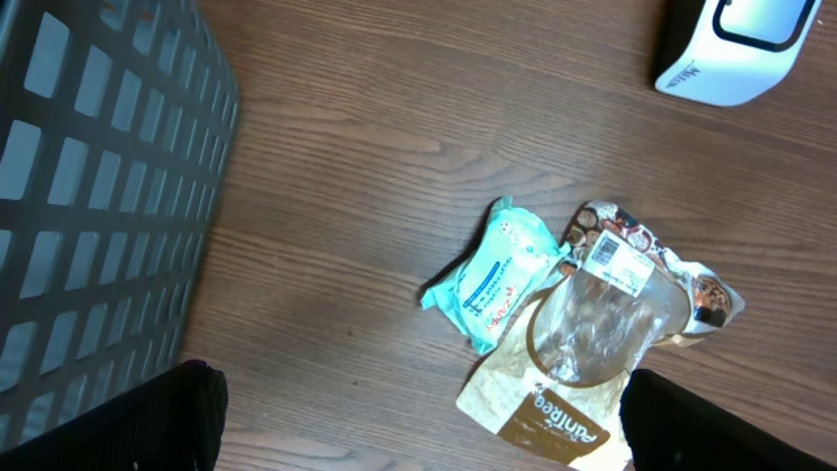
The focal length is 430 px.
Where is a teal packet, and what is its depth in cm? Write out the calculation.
Location: (478, 295)
Edges: (455, 325), (538, 219)
Size in pixels = √((538 - 455)² + (325 - 219)²) = 135 px
Real size ≈ 11.6 cm
Depth = focal length · real size / size in pixels = 430 · 11.6 / 135 = 36.9 cm
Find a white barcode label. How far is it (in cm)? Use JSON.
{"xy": [617, 263], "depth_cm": 36.3}
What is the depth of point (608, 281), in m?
0.360
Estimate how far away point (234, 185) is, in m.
0.374
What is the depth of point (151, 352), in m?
0.299
